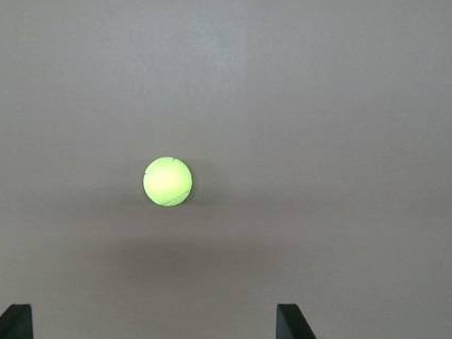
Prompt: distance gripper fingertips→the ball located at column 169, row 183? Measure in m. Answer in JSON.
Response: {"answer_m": 0.38}

